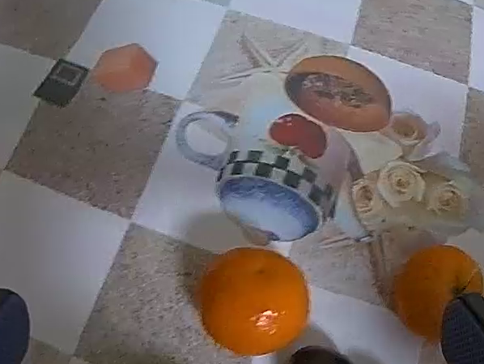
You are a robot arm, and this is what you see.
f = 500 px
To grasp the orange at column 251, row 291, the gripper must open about 38 millimetres.
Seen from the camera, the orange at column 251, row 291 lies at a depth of 162 millimetres.
